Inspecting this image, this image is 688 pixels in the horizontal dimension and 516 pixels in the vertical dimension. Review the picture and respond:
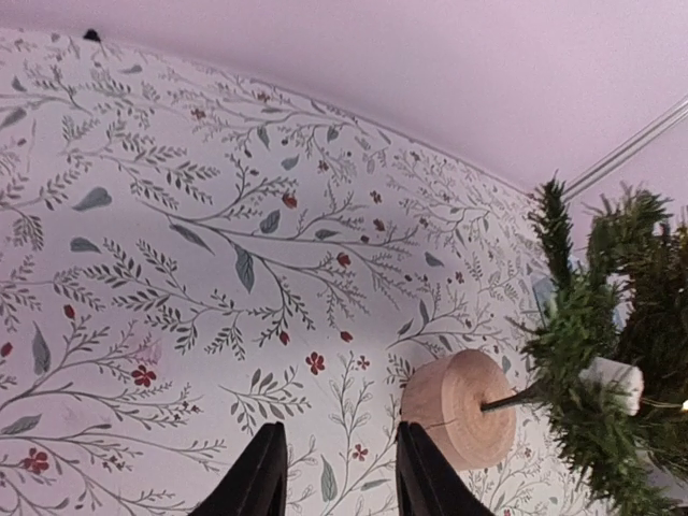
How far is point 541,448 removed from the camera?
0.374m

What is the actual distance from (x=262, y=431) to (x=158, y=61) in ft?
1.293

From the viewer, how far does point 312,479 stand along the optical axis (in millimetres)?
224

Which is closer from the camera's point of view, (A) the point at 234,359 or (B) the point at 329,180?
(A) the point at 234,359

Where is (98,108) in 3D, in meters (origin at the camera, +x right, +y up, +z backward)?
(-0.217, 0.130, -0.262)

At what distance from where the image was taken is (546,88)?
503 mm

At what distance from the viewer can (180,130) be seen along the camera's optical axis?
0.996 feet

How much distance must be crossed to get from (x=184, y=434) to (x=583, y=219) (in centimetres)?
93.6

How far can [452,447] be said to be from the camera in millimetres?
247

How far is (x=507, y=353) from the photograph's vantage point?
0.421m

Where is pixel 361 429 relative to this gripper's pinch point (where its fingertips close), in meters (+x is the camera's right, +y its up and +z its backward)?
(0.016, -0.086, -0.171)

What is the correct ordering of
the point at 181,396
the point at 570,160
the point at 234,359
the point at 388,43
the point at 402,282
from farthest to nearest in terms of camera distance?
the point at 570,160
the point at 388,43
the point at 402,282
the point at 234,359
the point at 181,396

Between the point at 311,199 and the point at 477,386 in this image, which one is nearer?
the point at 477,386

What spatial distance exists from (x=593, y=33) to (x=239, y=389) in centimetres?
65.2

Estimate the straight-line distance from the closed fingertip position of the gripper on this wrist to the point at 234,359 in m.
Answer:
0.165

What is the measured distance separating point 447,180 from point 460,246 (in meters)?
0.125

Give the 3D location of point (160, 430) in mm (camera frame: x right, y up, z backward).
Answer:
(-110, -109, -188)

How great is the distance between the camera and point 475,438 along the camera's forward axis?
0.259m

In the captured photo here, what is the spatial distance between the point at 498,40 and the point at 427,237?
0.976 ft

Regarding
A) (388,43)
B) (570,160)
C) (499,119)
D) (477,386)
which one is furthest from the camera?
(570,160)

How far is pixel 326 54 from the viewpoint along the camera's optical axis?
1.351 ft

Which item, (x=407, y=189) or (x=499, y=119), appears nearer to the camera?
(x=407, y=189)

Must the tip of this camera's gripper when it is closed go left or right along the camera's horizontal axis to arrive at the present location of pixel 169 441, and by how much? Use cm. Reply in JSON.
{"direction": "left", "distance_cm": 10.5}

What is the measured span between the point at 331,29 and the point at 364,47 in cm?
5.2

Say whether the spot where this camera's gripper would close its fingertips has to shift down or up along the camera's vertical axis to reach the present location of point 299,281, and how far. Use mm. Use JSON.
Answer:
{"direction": "up", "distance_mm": 29}

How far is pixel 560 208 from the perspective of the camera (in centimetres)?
23.9

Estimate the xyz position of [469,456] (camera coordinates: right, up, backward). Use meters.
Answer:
(0.101, -0.160, -0.247)
